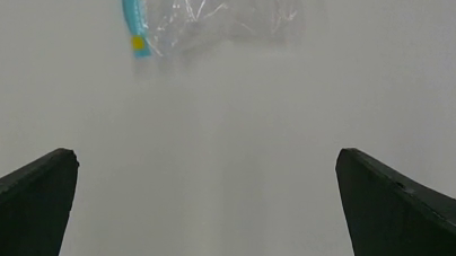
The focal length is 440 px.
**fingertips—the light blue zip strip at (x=138, y=25) distance?
(A) 353 millimeters
(B) 1463 millimeters
(C) 718 millimeters**
(A) 353 millimeters

